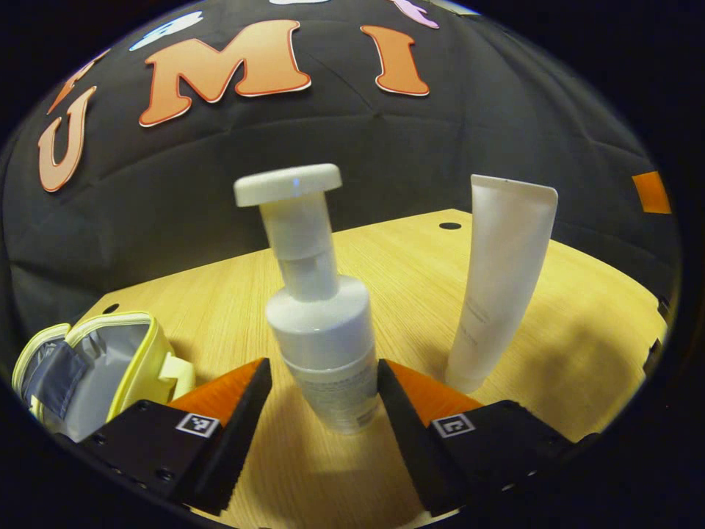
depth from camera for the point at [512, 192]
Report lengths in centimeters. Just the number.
9
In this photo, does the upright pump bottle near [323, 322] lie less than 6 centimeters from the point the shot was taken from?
no
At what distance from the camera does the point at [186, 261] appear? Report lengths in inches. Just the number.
18
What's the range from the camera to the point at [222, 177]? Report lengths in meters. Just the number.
0.40
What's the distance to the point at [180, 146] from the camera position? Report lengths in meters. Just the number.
0.33
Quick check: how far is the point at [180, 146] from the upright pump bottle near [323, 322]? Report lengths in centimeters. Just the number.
51
